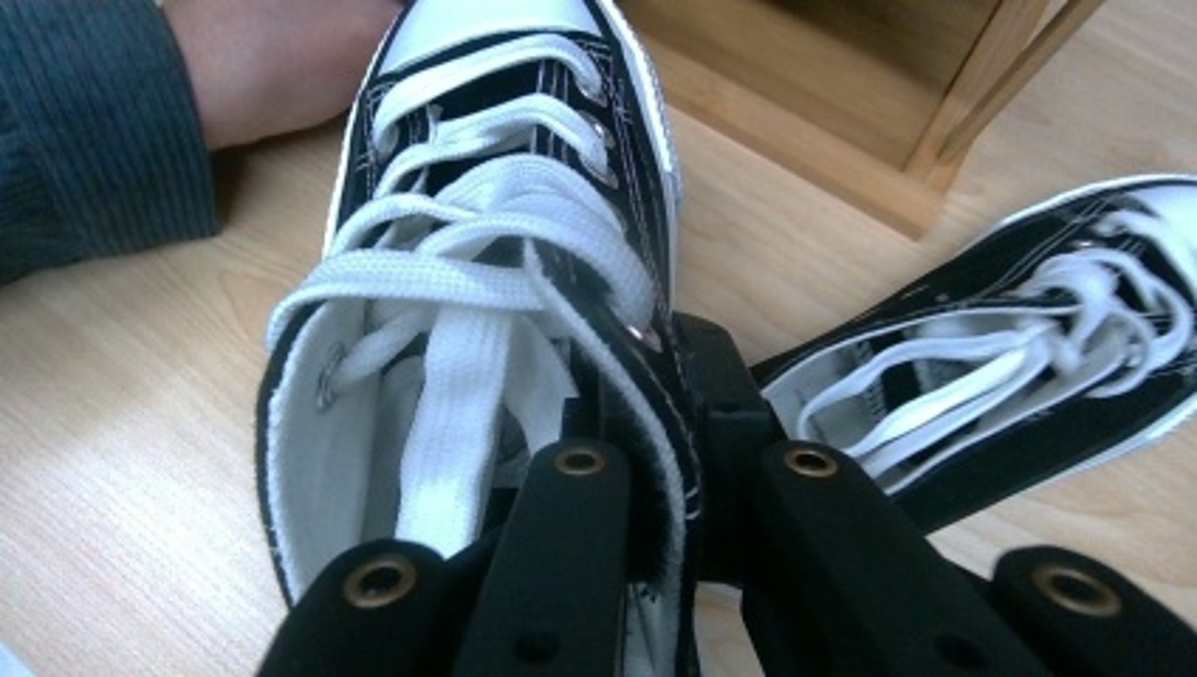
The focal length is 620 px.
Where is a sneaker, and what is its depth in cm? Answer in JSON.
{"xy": [1012, 373], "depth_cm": 17.0}
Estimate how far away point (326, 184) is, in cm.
25.3
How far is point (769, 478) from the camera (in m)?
0.071
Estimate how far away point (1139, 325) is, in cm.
18.1
